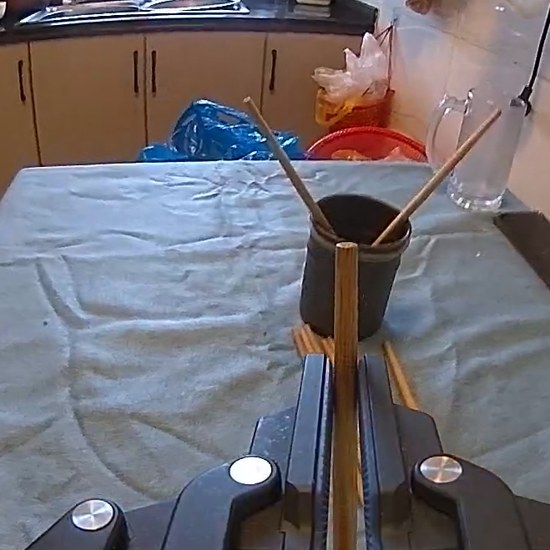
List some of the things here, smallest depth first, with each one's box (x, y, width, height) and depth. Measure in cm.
- dark gray cup: [300, 194, 111, 146], 44.0 cm
- clear glass pitcher: [426, 88, 99, 124], 67.5 cm
- blue plastic bag: [137, 99, 168, 63], 102.7 cm
- red plastic basket: [306, 127, 120, 34], 116.9 cm
- white plastic bag: [312, 33, 78, 89], 136.4 cm

